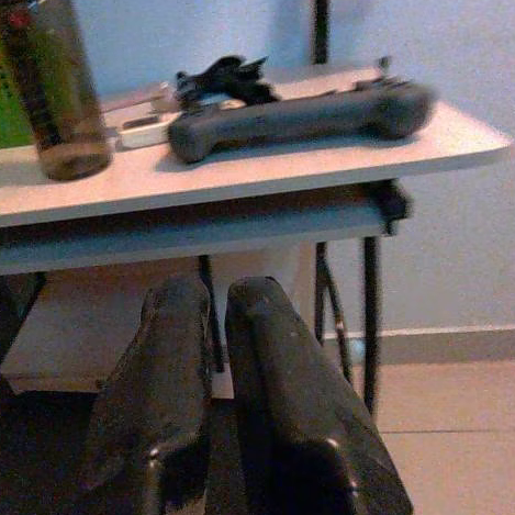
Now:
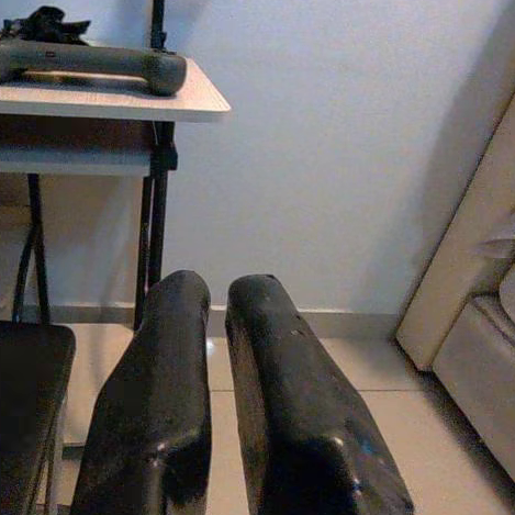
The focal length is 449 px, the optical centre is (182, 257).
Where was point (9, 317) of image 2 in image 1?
hidden
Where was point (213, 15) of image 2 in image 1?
[389, 9]
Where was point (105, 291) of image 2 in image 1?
hidden
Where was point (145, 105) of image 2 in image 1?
[391, 161]
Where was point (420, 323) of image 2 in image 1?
out of view
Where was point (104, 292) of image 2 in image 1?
hidden
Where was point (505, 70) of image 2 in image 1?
out of view
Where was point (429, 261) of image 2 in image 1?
out of view
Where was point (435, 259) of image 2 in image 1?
out of view
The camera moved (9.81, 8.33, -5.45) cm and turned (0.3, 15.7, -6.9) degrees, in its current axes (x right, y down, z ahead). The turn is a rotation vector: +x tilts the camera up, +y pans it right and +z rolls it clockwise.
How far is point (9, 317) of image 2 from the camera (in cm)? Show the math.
Same point in image 1: hidden, so can't triangulate
Estimated depth ≈ 70.5 cm
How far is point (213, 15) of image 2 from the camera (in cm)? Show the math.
Same point in image 1: (389, 9)
Lens distortion: small
With the camera's turn undone = (389, 9) rotated by (-0.3, -15.7, 6.9) degrees = (278, 51)
Disparity in x = 278 - 213 = 65 px
Pixels from centre = 278 - 182 = 96 px
Depth = (focal length · move right - pixels from centre · move ahead) / disparity = (449 · 9.81 - 96 · (-5.45)) / 65 = (4404.69 - (-523.2)) / 65 = 4927.89 / 65 = 75.8 cm
